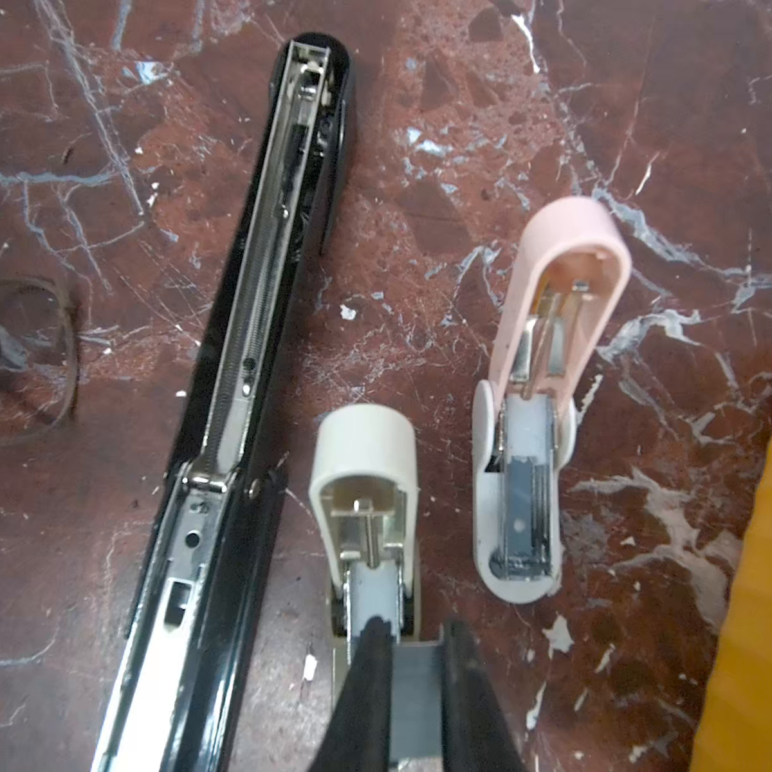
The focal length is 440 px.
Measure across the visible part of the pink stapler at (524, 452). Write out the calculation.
True size ≈ 11.0 cm
Edge pixels: (493, 591), (583, 197)
Size in the image = √((583 - 493)² + (591 - 197)²) = 404 px
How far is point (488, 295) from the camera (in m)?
0.16
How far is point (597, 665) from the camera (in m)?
0.14
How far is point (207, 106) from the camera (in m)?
0.17
